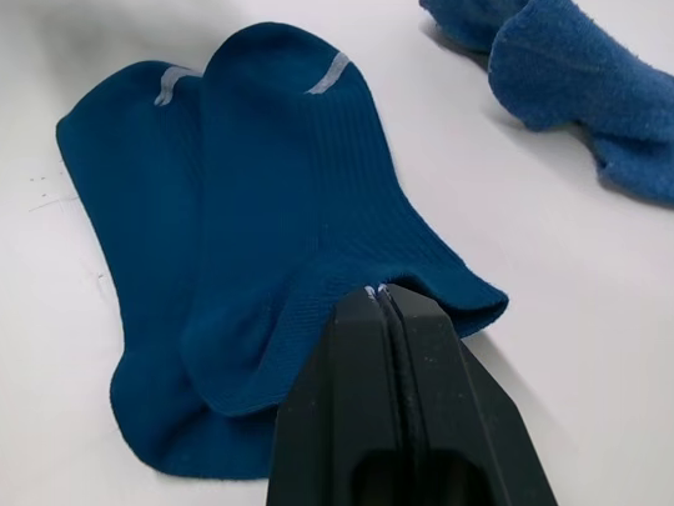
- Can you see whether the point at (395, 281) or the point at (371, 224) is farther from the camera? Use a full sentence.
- Comparing the point at (395, 281) with the point at (371, 224), the object at greater depth is the point at (371, 224).
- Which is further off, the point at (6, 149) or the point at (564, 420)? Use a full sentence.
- Of the pair the point at (6, 149) and the point at (564, 420), the one farther out is the point at (6, 149).
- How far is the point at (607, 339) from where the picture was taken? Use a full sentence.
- The range from the camera to the point at (607, 339) is 16.9 cm.
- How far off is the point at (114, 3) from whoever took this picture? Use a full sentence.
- As far as I can tell, the point at (114, 3) is 28.3 cm from the camera.
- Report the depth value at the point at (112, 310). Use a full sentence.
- The z-distance from the camera to the point at (112, 310) is 17.2 cm.
